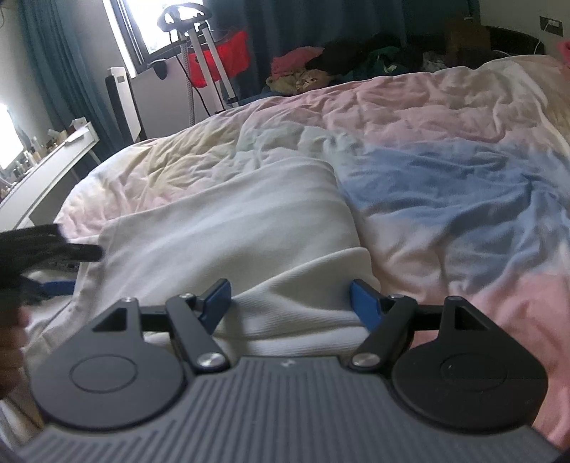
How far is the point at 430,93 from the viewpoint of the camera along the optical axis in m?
0.43

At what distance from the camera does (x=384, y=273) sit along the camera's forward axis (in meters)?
0.21

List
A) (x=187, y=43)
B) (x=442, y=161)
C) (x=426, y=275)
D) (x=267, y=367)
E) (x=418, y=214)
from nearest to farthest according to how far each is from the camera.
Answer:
(x=267, y=367) → (x=426, y=275) → (x=418, y=214) → (x=442, y=161) → (x=187, y=43)

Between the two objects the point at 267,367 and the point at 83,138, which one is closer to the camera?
the point at 267,367

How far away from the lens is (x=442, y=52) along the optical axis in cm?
127.2

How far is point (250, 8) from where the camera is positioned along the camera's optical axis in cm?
106.6

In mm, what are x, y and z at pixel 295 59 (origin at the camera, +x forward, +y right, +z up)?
(1181, 31, 855)

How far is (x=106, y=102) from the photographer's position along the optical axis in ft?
4.35

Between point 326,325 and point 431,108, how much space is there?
0.44m

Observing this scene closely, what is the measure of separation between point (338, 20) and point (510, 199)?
1524 mm

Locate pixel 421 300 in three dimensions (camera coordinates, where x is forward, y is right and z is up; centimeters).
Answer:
(17.8, 10.1, -5.8)

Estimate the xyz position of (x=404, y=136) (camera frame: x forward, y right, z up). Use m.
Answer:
(0.351, 0.170, 0.130)

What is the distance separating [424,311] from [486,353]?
1.42 inches

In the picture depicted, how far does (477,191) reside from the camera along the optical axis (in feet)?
0.80

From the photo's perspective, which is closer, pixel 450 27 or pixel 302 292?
pixel 302 292

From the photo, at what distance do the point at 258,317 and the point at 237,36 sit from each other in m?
1.20

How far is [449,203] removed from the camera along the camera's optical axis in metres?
0.24

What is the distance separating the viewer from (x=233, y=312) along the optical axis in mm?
139

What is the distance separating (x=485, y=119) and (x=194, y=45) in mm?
998

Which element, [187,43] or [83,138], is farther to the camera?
[83,138]

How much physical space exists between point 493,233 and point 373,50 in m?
1.29

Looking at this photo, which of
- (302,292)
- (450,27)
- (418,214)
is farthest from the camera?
(450,27)

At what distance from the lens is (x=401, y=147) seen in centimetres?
33.5
